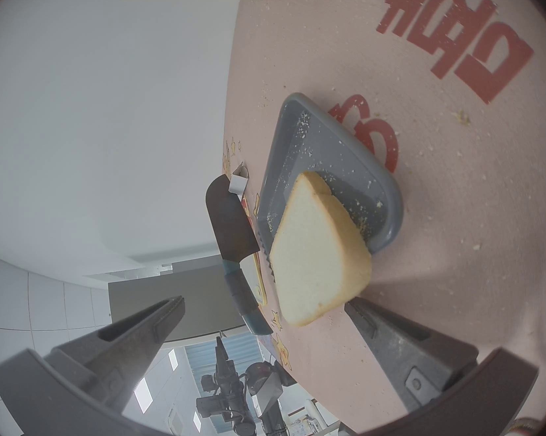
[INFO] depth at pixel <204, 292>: 107.3 cm
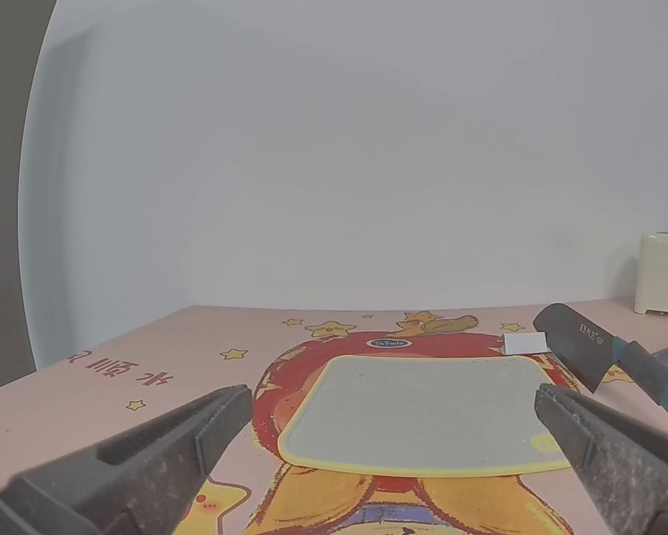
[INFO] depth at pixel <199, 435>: 7.8 cm
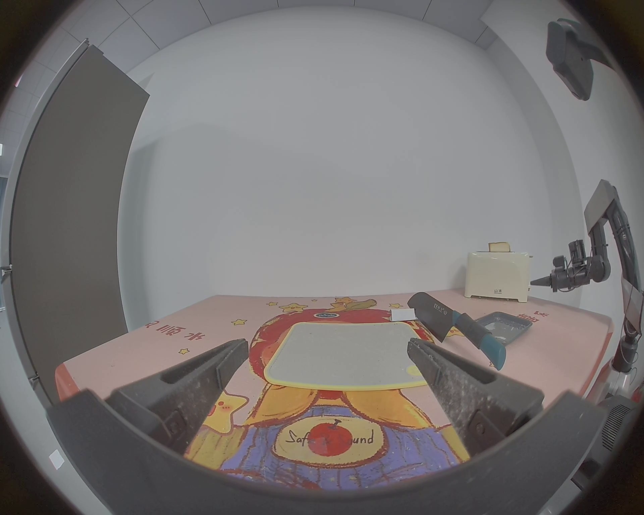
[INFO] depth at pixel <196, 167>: 61.5 cm
